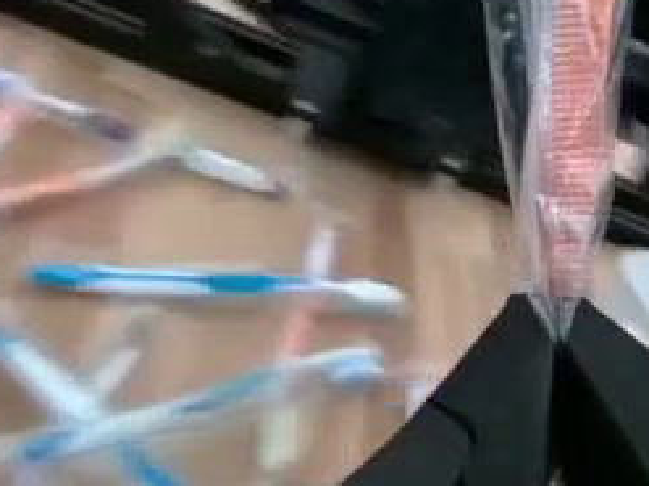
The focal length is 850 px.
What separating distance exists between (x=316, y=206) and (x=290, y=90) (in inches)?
3.71

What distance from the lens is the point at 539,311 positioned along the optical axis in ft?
0.318

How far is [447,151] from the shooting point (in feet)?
1.962

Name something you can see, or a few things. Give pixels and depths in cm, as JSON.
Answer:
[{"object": "wrapped orange toothbrush", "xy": [574, 24], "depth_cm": 11.1}]

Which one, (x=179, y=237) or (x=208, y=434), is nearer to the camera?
(x=208, y=434)

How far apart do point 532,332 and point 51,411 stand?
293mm

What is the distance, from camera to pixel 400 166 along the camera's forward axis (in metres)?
0.596

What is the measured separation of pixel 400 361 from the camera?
1.493ft

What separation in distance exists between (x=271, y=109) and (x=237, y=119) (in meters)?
0.029

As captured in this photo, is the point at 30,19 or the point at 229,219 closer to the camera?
the point at 229,219

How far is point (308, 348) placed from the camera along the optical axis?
1.417 ft

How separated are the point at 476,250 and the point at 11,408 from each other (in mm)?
306

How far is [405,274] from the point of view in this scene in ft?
1.672

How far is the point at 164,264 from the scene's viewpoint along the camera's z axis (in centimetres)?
44.2

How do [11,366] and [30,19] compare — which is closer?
[11,366]

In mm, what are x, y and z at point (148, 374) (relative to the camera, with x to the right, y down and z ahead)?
(-73, 56, 389)

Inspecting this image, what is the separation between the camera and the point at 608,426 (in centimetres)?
7.2

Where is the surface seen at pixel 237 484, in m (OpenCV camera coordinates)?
(-0.033, 0.097, 0.361)
